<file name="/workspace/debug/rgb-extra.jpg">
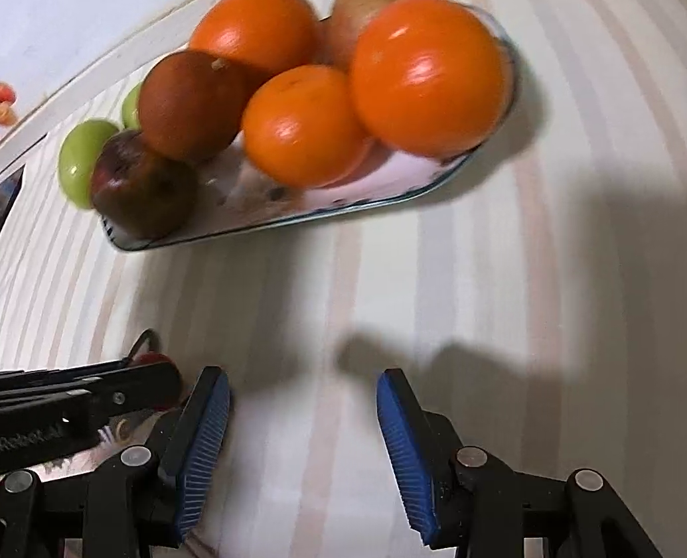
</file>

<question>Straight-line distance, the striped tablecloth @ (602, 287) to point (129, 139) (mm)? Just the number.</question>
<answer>235</answer>
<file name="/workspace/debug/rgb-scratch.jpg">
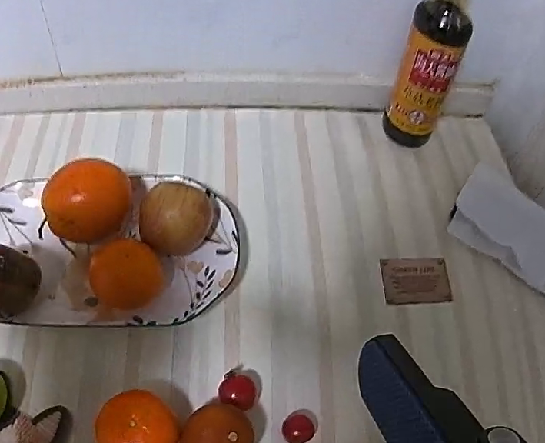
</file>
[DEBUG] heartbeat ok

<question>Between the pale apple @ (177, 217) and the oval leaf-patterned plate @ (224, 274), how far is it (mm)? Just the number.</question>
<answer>67</answer>
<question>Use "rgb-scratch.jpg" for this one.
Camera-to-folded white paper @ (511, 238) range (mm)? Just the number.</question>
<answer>478</answer>
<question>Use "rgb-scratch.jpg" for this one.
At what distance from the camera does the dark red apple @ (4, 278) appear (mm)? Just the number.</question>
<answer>343</answer>
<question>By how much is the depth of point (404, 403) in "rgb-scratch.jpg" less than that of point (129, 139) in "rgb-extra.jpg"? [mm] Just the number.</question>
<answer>99</answer>
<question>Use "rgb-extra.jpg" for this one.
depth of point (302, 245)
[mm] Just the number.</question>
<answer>203</answer>
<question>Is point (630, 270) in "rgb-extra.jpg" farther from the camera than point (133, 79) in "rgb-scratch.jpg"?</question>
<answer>no</answer>
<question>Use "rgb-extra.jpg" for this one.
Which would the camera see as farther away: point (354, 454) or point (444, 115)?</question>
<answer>point (354, 454)</answer>
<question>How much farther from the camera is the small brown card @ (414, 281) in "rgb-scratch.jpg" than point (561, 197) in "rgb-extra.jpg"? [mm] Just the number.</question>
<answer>304</answer>
